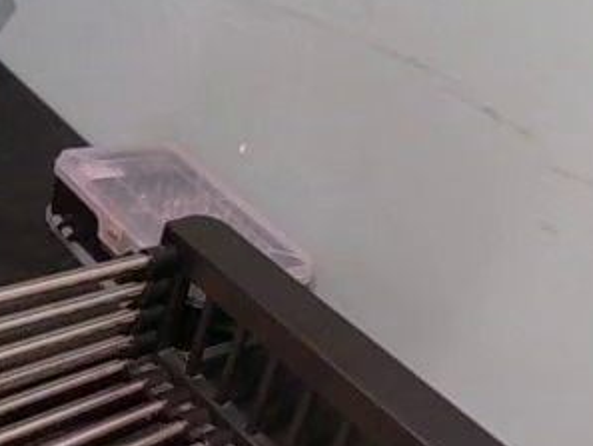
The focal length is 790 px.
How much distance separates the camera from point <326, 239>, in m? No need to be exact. ~0.47 m
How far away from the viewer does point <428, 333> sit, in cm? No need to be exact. ~42 cm
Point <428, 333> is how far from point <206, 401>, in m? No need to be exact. ~0.12 m
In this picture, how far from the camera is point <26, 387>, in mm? ~363 mm
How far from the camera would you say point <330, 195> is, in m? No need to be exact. ~0.46 m
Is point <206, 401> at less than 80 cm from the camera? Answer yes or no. Yes
